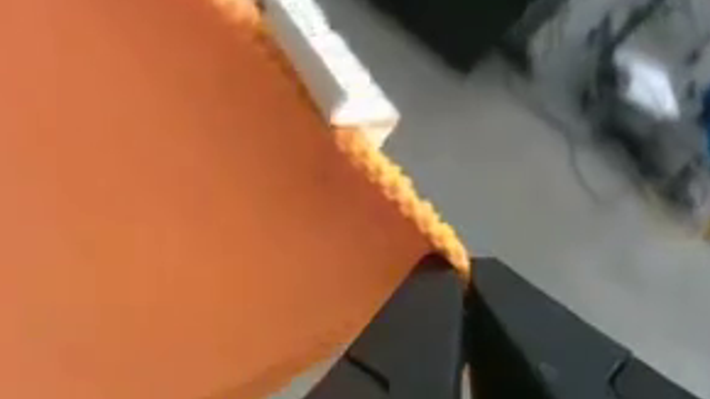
measured depth of the spot at pixel (664, 304) = 2.61 meters
measured depth of the spot at pixel (456, 77) = 2.75 meters
measured depth of the spot at pixel (522, 302) = 0.09 meters
measured depth of the spot at pixel (556, 187) = 2.68 meters
